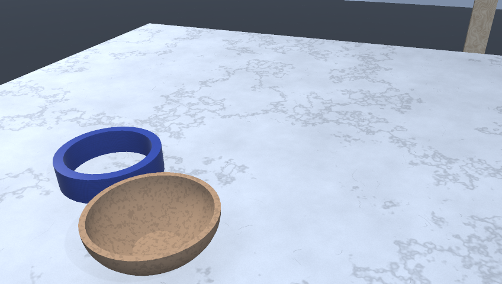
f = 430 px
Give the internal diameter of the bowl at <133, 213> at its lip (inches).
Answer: 3.3
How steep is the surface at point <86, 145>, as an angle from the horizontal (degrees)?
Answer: 90
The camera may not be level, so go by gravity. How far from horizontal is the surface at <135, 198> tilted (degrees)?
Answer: 60
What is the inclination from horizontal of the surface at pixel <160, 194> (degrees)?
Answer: 58
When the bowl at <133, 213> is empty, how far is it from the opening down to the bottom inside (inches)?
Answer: 1.3
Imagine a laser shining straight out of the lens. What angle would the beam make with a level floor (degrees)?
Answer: 29
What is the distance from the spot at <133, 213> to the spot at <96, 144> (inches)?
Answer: 4.8
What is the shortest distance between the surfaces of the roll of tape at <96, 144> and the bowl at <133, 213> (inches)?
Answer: 1.0
